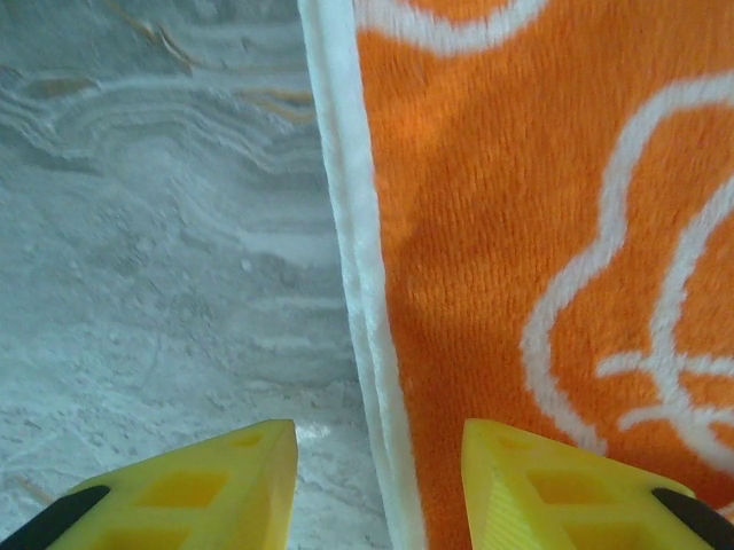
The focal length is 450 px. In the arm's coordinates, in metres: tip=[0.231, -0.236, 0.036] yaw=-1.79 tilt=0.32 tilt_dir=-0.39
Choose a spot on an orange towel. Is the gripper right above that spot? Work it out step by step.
Orange towel: pixel (531, 163)
Where the gripper would land: (374, 404)
Error right in the picture ≈ 0.033 m
Error up in the picture ≈ 0.059 m
Picture right, in the arm's axes = (cos(yaw), sin(yaw)) = (cos(-1.79), sin(-1.79)) = (-0.217, -0.976)
Picture up, in the arm's axes = (-sin(yaw), cos(yaw)) = (0.976, -0.217)
Move = error right × picture right + error up × picture up = 0.033 × (-0.217, -0.976) + 0.059 × (0.976, -0.217) = (0.050, -0.045) m
Goal = tip + move = (0.231, -0.236) + (0.050, -0.045) = (0.281, -0.281) m
Distance to move = √(0.050² + (-0.045)²) = 0.067 m
Lined up (within 0.02 m)? 0.067 ≥ 0.02, so no
